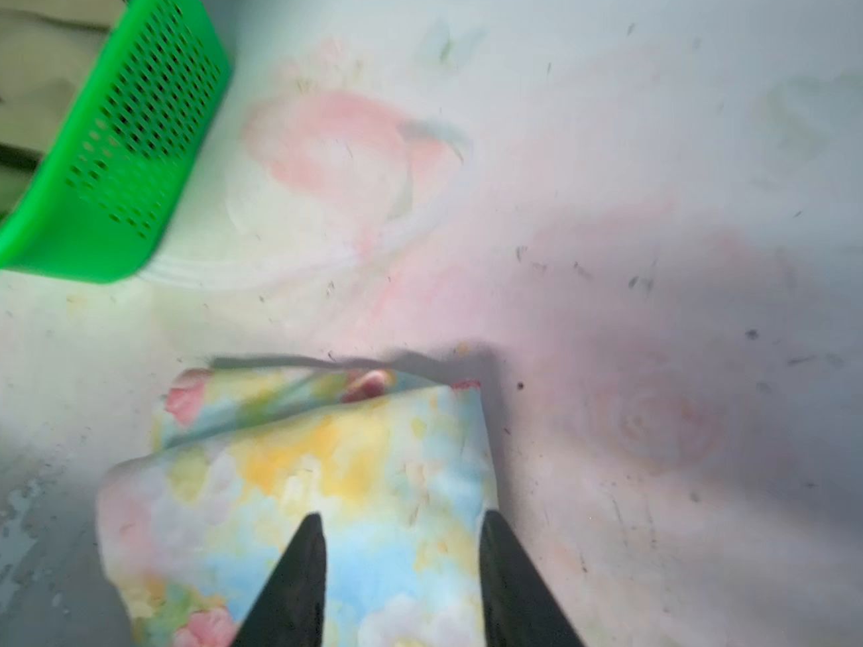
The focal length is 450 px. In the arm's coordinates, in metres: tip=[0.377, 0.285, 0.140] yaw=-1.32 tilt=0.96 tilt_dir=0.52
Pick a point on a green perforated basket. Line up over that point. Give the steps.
Green perforated basket: at (81, 229)
Where the gripper would land: (487, 519)
Offset right in the image ≈ -0.214 m
Offset up in the image ≈ 0.145 m
Image right, in the arm's axes = (cos(yaw), sin(yaw)) = (cos(-1.32), sin(-1.32)) = (0.248, -0.969)
Image up, in the arm's axes = (-sin(yaw), cos(yaw)) = (0.969, 0.248)
Move = offset right · image right + offset up · image up = -0.214 · (0.248, -0.969) + 0.145 · (0.969, 0.248) = (0.087, 0.243) m
Goal = tip + move = (0.377, 0.285) + (0.087, 0.243) = (0.464, 0.528) m
Distance to move = √(0.087² + 0.243²) = 0.258 m
Lined up before the move (within 0.02 m)? 0.258 ≥ 0.02, so no
